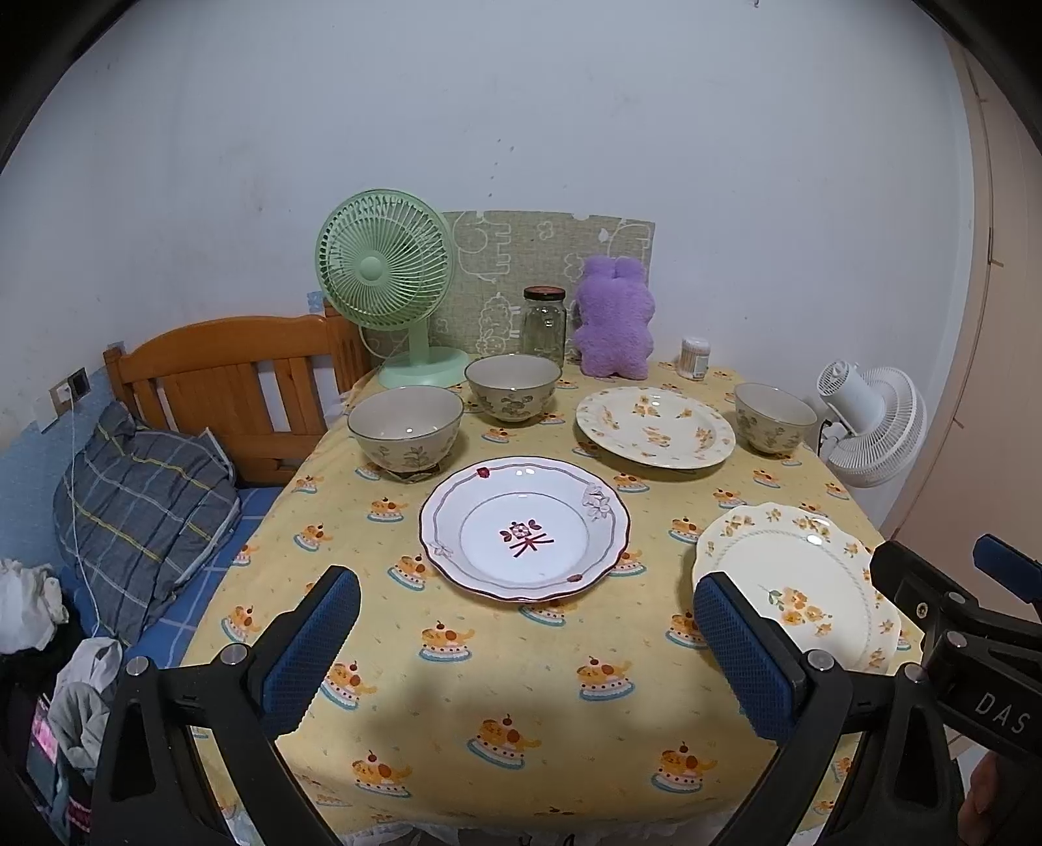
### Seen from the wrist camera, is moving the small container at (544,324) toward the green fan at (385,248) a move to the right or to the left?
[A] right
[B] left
[B]

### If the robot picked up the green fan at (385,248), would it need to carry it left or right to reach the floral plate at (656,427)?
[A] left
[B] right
[B]

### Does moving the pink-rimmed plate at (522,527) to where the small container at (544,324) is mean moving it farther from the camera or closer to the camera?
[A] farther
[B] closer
[A]

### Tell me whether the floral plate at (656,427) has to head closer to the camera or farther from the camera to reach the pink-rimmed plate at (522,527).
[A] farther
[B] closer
[B]

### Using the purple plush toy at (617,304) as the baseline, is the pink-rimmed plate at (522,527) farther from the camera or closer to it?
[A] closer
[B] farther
[A]

